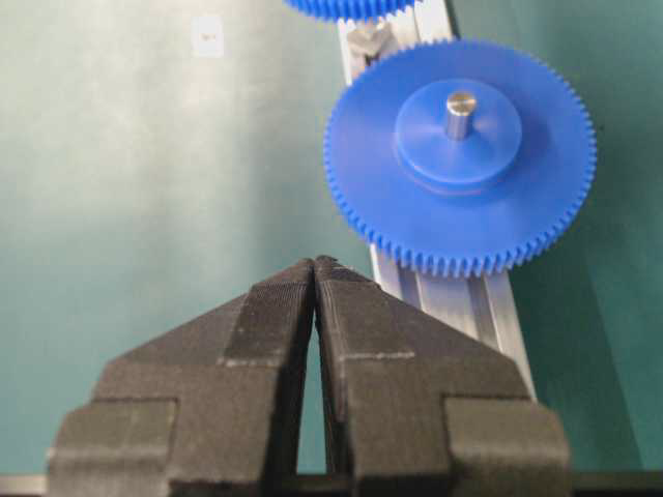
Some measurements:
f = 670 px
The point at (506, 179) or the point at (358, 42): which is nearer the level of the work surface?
The point at (358, 42)
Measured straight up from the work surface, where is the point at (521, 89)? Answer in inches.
2.1 inches
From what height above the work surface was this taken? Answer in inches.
12.1 inches
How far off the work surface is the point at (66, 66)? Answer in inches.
0.0 inches
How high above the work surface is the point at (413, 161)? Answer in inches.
2.4 inches
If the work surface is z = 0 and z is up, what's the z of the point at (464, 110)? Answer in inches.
3.1 inches
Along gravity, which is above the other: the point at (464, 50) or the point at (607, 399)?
The point at (464, 50)
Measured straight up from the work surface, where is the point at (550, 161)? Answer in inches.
2.0 inches
